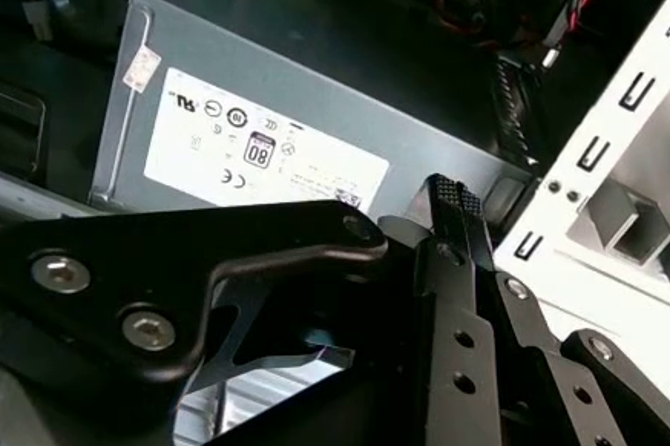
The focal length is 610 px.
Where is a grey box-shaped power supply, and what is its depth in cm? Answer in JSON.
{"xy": [275, 83], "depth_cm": 19.4}
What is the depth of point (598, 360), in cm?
11.3
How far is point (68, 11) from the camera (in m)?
0.33
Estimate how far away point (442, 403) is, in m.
0.08
